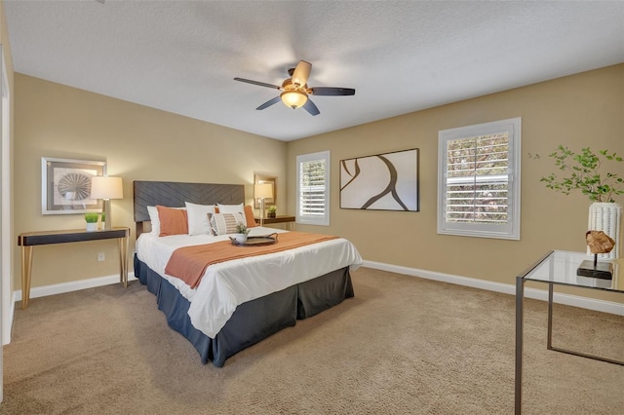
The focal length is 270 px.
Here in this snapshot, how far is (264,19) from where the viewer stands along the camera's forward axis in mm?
2184

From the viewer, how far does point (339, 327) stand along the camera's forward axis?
2.63m

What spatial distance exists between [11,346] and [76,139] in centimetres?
250

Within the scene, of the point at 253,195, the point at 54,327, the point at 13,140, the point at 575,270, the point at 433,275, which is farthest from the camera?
the point at 253,195

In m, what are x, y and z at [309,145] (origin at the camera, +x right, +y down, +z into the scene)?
(-0.05, -1.34, 5.89)

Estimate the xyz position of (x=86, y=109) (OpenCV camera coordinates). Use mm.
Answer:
(-3003, -1304, 3627)

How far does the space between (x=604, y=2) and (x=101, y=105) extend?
17.5 ft

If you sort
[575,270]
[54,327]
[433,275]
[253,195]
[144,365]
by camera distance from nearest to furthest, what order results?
[575,270] → [144,365] → [54,327] → [433,275] → [253,195]

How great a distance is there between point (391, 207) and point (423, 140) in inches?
45.6

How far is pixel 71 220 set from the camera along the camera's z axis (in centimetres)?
355

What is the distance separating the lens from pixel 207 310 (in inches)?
77.4

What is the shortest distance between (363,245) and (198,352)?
3.44m

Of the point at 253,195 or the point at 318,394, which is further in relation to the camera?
the point at 253,195

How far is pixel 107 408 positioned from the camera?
1.60 metres

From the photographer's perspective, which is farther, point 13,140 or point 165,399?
point 13,140

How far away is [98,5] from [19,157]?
7.66 feet

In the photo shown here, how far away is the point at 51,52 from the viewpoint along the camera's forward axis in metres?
2.69

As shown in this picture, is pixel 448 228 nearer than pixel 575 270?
No

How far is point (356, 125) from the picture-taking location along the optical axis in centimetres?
505

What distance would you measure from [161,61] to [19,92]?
1871 millimetres

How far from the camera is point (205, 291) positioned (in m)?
2.04

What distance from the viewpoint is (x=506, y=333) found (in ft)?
8.23

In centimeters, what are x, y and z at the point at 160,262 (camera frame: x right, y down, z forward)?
(-163, 59, 293)
